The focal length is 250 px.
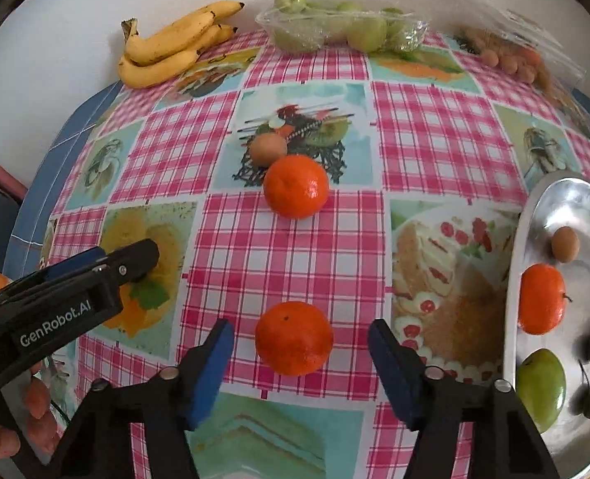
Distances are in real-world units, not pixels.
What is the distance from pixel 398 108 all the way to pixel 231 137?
140mm

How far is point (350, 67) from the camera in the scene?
0.207m

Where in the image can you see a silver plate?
[589,206]

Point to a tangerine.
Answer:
[542,299]

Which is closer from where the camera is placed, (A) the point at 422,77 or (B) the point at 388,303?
(B) the point at 388,303

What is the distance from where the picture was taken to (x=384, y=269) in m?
0.135

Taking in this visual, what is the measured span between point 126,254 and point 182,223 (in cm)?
5.5

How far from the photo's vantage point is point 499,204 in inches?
5.26

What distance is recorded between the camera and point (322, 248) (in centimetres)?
14.6

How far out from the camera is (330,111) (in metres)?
0.187

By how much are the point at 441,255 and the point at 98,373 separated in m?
0.269

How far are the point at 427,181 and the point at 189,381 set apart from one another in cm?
17.0

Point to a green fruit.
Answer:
[542, 387]

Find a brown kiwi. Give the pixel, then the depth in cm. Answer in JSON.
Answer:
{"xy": [268, 149], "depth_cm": 16.0}

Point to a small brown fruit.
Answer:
[565,244]

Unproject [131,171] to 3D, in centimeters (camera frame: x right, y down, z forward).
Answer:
(-16.7, -7.3, 21.5)

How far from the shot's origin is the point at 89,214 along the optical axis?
20.8cm

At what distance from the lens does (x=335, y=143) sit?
17.4cm

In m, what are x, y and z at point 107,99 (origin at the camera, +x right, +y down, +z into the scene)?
(-0.368, -0.286, 0.340)

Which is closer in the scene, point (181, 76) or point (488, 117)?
point (488, 117)

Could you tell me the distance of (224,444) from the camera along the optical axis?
0.360ft

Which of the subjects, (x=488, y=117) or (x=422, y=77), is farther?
(x=422, y=77)
